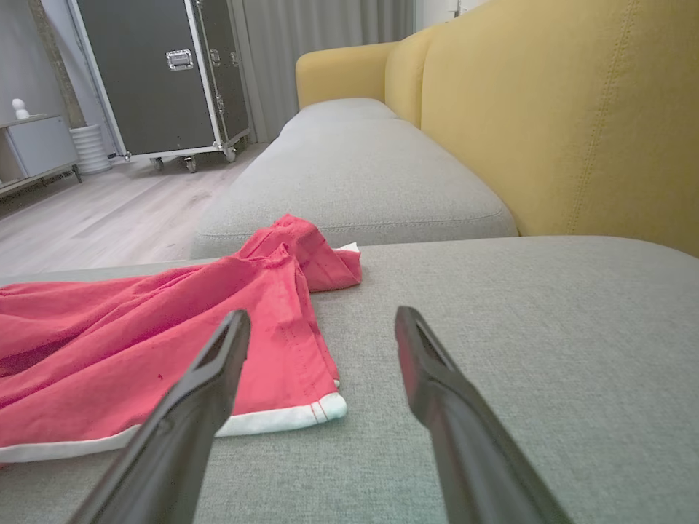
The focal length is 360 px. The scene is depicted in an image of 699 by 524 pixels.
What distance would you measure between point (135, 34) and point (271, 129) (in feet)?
4.771

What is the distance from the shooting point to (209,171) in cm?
250.9

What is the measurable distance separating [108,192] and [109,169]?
35.13 inches

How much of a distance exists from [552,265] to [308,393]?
0.875 feet

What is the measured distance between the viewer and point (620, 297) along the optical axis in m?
0.291

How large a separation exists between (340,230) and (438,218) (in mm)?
152

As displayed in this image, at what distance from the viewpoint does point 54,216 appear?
1875 millimetres

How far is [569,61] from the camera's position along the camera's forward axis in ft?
1.679

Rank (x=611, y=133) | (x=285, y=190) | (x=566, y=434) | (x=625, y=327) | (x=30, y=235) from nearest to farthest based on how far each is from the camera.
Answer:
(x=566, y=434) < (x=625, y=327) < (x=611, y=133) < (x=285, y=190) < (x=30, y=235)

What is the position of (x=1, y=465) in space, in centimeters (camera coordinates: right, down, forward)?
(-18.0, 10.5, 15.7)

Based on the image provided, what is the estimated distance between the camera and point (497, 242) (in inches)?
16.17

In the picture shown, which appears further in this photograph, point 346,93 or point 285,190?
point 346,93

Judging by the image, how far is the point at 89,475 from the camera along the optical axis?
0.157m

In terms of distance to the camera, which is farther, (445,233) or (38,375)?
(445,233)

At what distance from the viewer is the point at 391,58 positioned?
2171 mm

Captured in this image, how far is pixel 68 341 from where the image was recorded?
8.48 inches

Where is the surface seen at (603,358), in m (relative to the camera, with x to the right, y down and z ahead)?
(0.156, 0.060, 0.227)

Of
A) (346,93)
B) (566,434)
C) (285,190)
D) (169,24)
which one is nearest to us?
(566,434)

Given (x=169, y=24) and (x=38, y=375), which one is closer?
(x=38, y=375)

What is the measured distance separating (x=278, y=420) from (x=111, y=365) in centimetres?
9.8

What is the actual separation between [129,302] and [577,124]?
0.565 metres

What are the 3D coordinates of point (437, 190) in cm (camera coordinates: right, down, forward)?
(14.8, -12.0, 63.5)

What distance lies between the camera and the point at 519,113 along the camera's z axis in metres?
0.642
